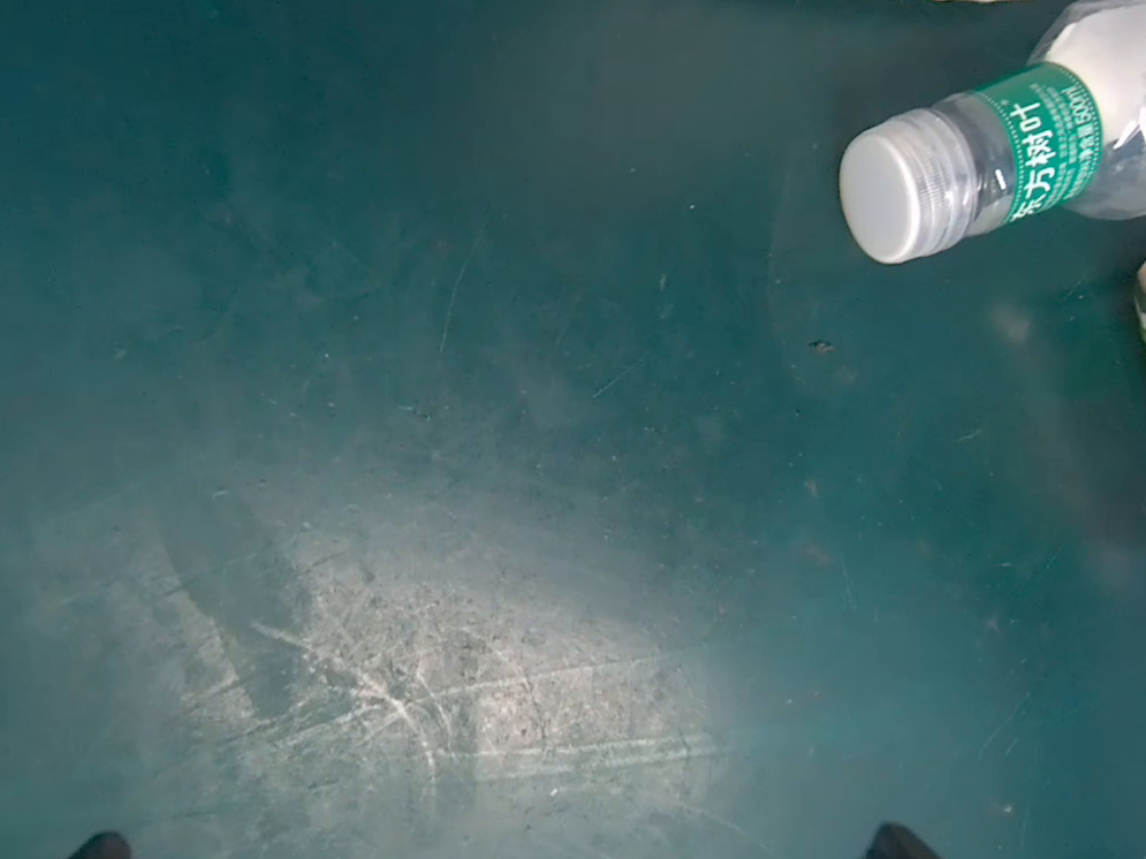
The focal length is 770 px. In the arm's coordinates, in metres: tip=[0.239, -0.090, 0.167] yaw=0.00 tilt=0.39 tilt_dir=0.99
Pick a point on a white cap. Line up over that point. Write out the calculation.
White cap: pixel (905, 165)
Going straight down, the gripper lands at: (393, 484)
Error right in the picture ≈ 0.146 m
Error up in the picture ≈ 0.089 m
Picture right, in the arm's axes = (cos(yaw), sin(yaw)) = (cos(0.00), sin(0.00)) = (1.000, 0.000)
Picture up, in the arm's axes = (-sin(yaw), cos(yaw)) = (0.000, 1.000)
Move = error right × picture right + error up × picture up = 0.146 × (1.000, 0.000) + 0.089 × (0.000, 1.000) = (0.146, 0.089) m
New position = tip + move = (0.239, -0.090) + (0.146, 0.089) = (0.385, -0.001) m
Distance to move = √(0.146² + 0.089²) = 0.171 m
Already lined up (within 0.02 m)? 0.171 ≥ 0.02, so no
